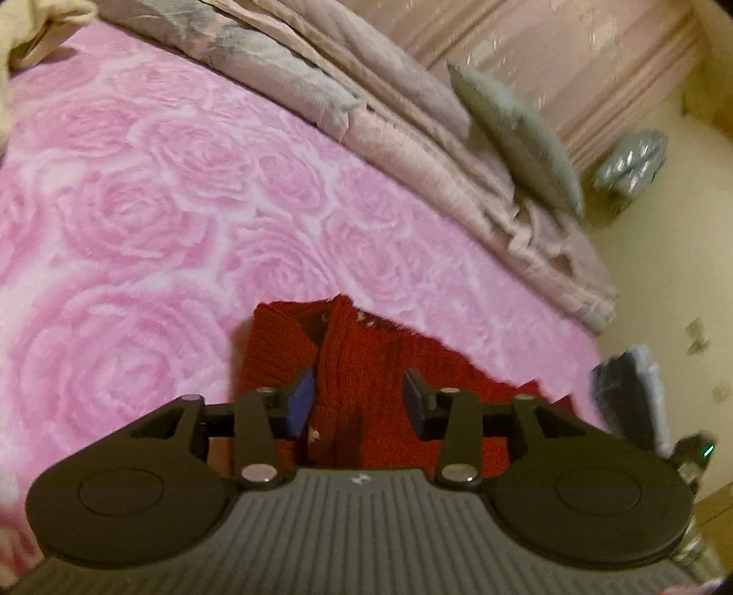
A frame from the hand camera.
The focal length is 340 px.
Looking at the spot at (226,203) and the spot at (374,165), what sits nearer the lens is the spot at (226,203).
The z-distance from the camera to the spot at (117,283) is 16.8 centimeters.
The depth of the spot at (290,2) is 37.8 centimeters.
